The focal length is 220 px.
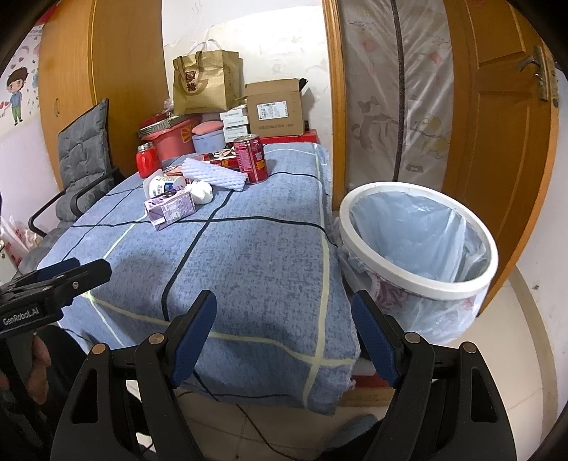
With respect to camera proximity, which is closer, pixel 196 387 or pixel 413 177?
pixel 196 387

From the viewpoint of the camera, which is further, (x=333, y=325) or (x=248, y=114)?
(x=248, y=114)

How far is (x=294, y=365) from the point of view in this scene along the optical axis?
0.184 m

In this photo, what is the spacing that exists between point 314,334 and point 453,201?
332 mm

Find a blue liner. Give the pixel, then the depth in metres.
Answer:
[419,237], 0.348 metres

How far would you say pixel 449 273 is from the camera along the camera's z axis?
290 millimetres

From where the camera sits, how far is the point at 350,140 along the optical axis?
1.278 m

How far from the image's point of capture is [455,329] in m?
0.197

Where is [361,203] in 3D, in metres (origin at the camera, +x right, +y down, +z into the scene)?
(0.124, -0.056, 0.327)

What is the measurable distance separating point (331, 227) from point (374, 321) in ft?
0.723

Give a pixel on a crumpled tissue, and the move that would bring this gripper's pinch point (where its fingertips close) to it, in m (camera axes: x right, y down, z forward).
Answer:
(201, 191), offset (-0.132, -0.113, 0.201)

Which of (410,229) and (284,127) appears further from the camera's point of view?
(284,127)

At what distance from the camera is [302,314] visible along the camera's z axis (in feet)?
0.595

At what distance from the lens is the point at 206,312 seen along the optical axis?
97 millimetres

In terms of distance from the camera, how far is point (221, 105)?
2.740 feet

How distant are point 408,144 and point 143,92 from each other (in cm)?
164.0

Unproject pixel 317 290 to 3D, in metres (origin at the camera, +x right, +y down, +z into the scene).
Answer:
(0.032, 0.048, 0.197)

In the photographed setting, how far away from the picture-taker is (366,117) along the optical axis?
115.6 centimetres
